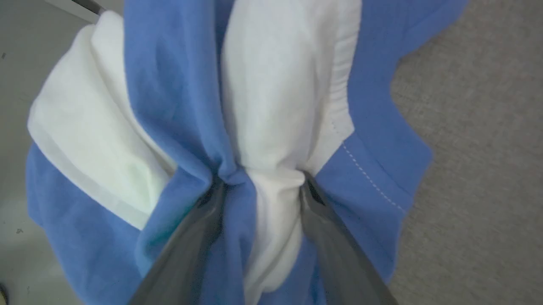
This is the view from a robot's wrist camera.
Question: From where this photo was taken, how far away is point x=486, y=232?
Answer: Its depth is about 89 mm.

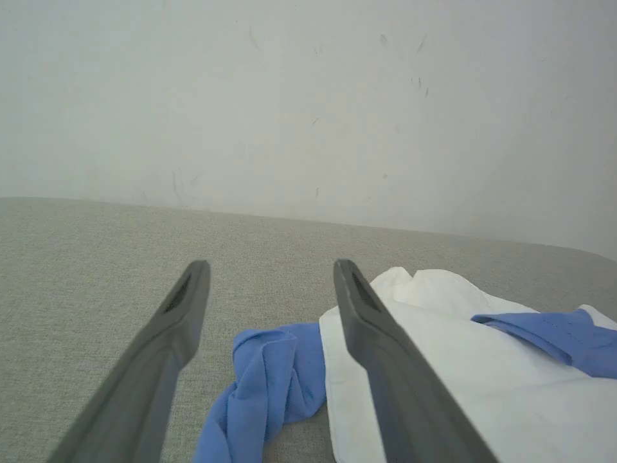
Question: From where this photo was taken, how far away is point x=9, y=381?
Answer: Its depth is about 176 mm.

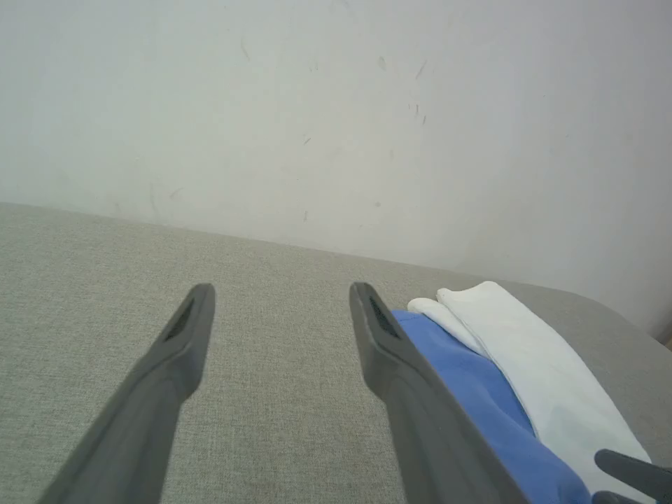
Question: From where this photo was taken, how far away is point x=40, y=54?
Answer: Its depth is about 409 mm.

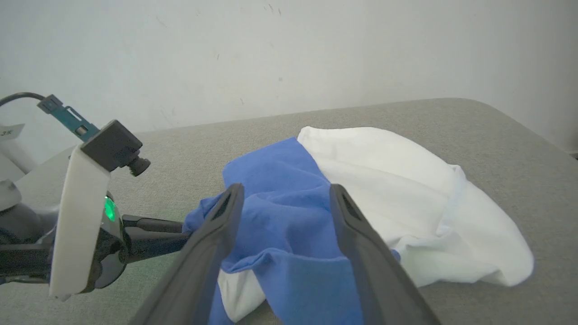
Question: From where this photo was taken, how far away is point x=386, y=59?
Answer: Its depth is about 549 mm.

